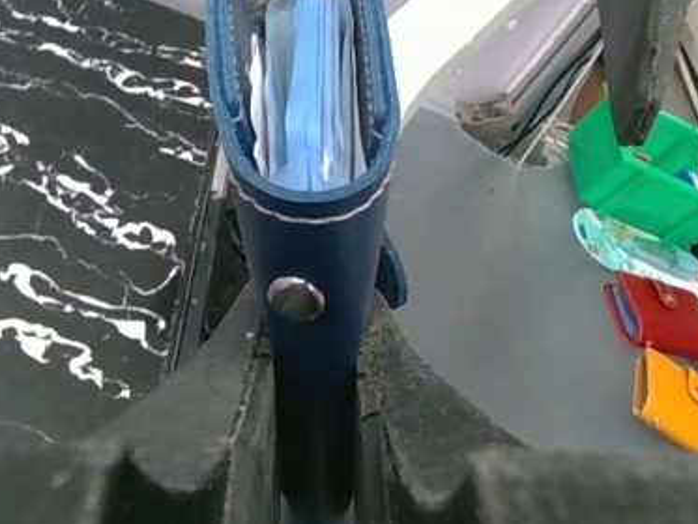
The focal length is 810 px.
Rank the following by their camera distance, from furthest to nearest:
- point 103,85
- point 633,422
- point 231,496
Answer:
point 633,422 → point 103,85 → point 231,496

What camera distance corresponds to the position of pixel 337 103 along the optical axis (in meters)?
0.101

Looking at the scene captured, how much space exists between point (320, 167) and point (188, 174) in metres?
0.541

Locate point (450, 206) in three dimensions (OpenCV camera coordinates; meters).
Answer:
(0.093, -0.052, 0.750)

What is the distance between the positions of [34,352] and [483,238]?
1.363ft

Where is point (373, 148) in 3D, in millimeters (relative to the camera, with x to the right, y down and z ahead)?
(3, -13, 95)

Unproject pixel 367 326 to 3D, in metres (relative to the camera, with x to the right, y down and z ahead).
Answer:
(0.002, 0.008, 0.109)

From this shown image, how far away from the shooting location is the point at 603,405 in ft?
2.257

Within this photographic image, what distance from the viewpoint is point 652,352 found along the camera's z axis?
73.5cm

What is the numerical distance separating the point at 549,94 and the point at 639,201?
14.7 cm

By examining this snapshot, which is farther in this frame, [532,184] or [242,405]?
[532,184]

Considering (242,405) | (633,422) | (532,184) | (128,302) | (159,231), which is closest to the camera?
(242,405)

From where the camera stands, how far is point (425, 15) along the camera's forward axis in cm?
50.8

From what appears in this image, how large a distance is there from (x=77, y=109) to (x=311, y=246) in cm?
56.0

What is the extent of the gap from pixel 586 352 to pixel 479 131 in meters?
0.262

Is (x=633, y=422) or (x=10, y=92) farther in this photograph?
(x=633, y=422)

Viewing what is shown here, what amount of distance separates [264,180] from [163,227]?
0.504 metres

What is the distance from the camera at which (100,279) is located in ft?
1.725

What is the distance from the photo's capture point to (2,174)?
536mm

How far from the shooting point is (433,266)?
0.688m

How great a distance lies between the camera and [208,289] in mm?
554

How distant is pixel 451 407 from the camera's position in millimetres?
88

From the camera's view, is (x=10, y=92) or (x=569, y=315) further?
(x=569, y=315)
